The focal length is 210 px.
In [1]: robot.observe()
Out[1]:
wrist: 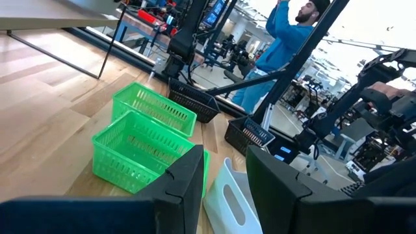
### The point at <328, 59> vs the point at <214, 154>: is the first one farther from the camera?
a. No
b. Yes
b. Yes

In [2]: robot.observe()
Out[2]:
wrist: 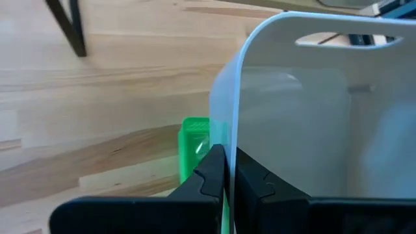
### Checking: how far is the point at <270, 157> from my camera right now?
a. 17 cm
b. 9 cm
a. 17 cm

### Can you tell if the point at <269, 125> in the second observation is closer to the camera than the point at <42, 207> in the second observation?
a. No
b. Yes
b. Yes

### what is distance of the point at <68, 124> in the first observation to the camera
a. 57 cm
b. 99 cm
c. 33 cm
c. 33 cm

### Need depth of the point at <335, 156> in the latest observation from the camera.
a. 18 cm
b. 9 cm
a. 18 cm

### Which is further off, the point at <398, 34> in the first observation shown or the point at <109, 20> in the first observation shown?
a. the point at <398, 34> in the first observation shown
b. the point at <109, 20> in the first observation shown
a. the point at <398, 34> in the first observation shown

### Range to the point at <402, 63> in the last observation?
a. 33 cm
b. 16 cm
b. 16 cm

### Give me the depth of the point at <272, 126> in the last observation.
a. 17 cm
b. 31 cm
a. 17 cm

